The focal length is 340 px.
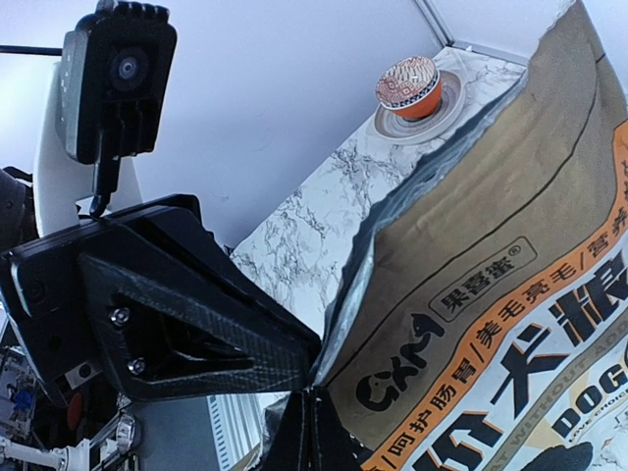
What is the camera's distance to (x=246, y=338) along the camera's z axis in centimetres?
8.8

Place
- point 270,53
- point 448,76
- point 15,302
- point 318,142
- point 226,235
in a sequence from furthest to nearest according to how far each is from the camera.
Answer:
point 226,235 → point 318,142 → point 270,53 → point 448,76 → point 15,302

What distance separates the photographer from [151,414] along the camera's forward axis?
0.672 metres

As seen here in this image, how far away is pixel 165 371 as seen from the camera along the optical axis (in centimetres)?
10.9

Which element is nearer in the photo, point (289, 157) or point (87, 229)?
point (87, 229)

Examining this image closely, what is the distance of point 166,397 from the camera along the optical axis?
106 mm

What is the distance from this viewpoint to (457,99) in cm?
50.7

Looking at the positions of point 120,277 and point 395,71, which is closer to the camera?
point 120,277

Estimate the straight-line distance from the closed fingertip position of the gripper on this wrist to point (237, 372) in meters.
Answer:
0.024

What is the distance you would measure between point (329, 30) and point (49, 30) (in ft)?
1.807

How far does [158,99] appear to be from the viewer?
0.346 feet

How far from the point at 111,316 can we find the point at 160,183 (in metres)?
0.643

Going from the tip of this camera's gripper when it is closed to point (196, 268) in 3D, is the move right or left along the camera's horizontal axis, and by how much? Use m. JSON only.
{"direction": "left", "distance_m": 0.037}

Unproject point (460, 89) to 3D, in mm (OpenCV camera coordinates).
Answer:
(270, -247, 511)

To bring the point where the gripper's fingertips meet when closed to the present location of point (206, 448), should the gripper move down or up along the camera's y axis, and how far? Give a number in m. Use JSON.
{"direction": "down", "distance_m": 0.337}

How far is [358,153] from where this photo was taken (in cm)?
64.9

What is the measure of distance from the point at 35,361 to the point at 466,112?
1.988ft

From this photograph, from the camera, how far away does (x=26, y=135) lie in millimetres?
501

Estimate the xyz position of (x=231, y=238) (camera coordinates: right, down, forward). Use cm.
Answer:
(-17.9, 1.6, 80.5)

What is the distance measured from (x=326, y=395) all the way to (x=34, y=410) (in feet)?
11.461

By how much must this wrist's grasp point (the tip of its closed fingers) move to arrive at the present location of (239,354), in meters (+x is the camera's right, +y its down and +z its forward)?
(-0.022, -0.013, 0.009)

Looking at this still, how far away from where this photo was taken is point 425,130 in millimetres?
530

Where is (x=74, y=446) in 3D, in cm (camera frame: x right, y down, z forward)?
(-73.4, 68.1, 74.8)

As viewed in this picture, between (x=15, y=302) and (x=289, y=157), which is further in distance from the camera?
(x=289, y=157)

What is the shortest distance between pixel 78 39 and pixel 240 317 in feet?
0.314

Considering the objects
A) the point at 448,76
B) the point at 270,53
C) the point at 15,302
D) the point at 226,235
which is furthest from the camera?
the point at 226,235
